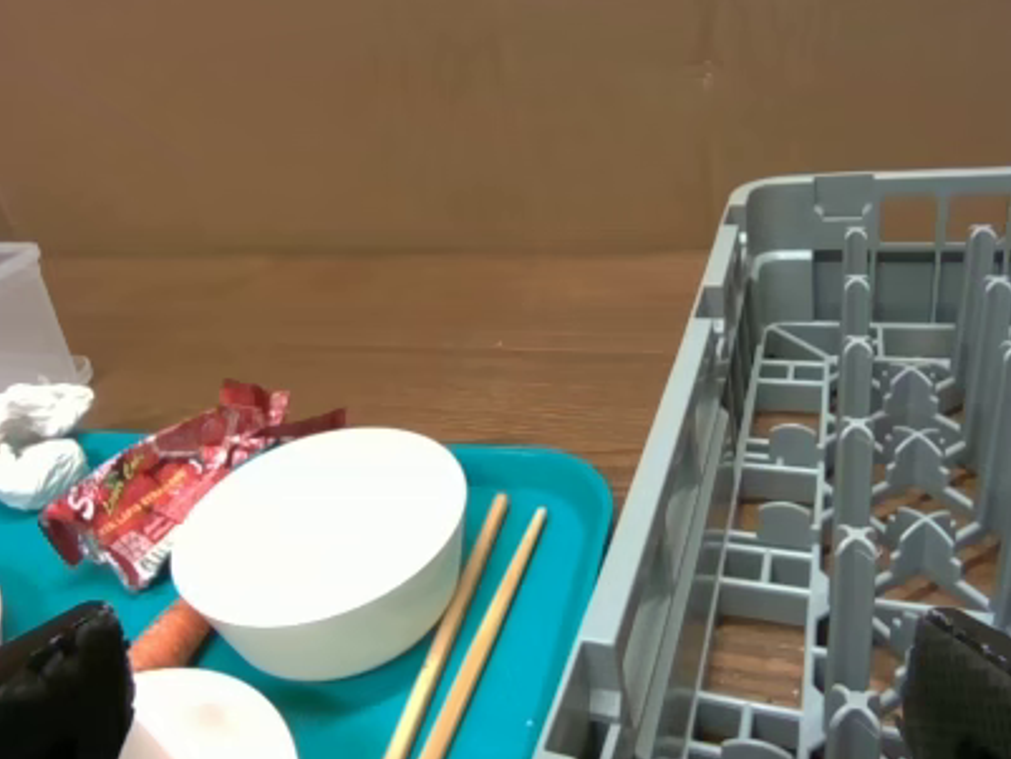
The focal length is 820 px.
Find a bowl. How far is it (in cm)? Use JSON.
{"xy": [316, 543], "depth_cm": 33.1}
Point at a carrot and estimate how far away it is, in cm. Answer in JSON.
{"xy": [165, 644], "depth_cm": 32.0}
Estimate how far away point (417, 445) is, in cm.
36.5
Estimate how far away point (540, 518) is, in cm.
37.4
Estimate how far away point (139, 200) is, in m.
0.811
